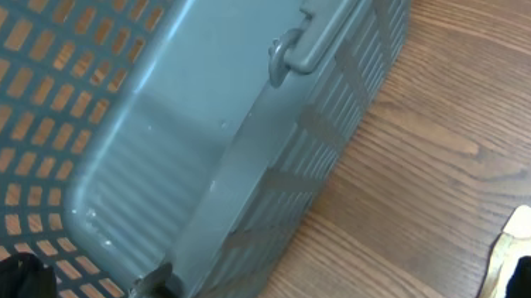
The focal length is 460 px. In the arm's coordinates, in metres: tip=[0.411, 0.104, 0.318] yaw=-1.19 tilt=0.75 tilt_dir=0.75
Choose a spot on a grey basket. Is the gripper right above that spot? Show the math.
Grey basket: at (168, 147)
Going straight down, the gripper lands at: (385, 244)
Error right in the picture ≈ -0.207 m
Error up in the picture ≈ 0.090 m
Picture right, in the arm's axes = (cos(yaw), sin(yaw)) = (cos(-1.19), sin(-1.19)) = (0.372, -0.928)
Picture up, in the arm's axes = (-sin(yaw), cos(yaw)) = (0.928, 0.372)
Move = error right × picture right + error up × picture up = -0.207 × (0.372, -0.928) + 0.090 × (0.928, 0.372) = (0.007, 0.226) m
New position = tip + move = (0.411, 0.104) + (0.007, 0.226) = (0.418, 0.330) m
Distance to move = √(0.007² + 0.226²) = 0.226 m
Lined up (within 0.02 m)? 0.226 ≥ 0.02, so no
